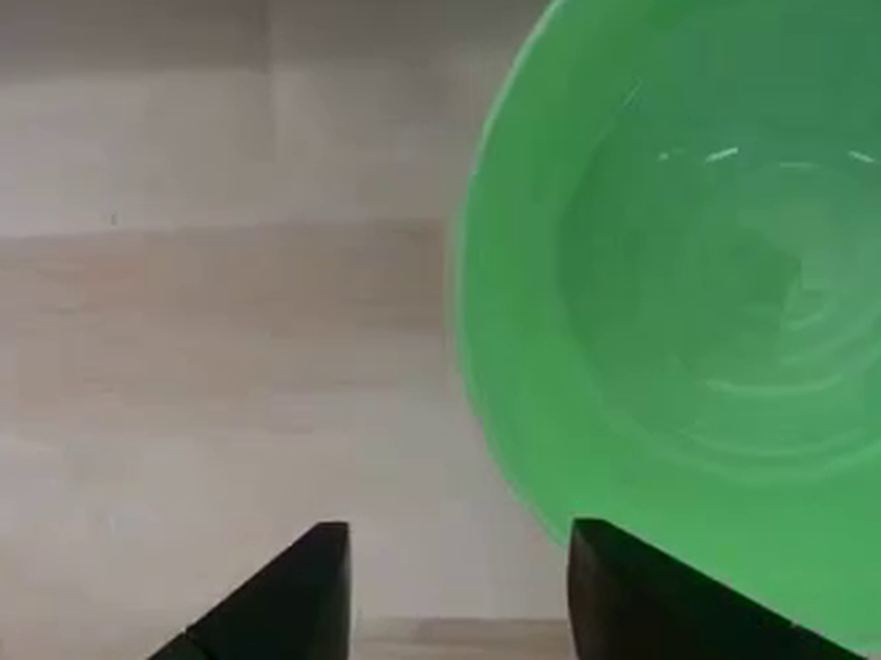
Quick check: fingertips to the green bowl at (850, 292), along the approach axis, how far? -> 6.7 cm.
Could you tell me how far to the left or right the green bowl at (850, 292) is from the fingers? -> Right by 7.6 cm.
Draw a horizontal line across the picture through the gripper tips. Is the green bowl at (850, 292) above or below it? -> Above.
